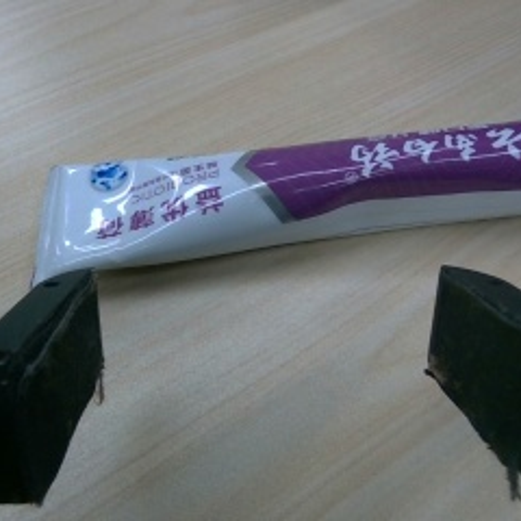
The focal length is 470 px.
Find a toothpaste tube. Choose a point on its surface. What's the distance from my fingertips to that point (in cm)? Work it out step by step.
Where the fingertips would meet: at (270, 292), depth: about 11.4 cm
Toothpaste tube: at (140, 211), depth: about 14.2 cm
Ahead = object depth - fingertip depth = 14.2 - 11.4 = 2.8 cm
Right of the fingertips: about -3.7 cm
Down from the fingertips: about -2.2 cm
Straight-line distance = sqrt(ahead^2 + right^2 + down^2) = sqrt(2.8^2 + (-3.7)^2 + (-2.2)^2) = 5.1 cm
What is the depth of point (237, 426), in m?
0.124
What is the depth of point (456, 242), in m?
0.155
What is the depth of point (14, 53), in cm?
20.5
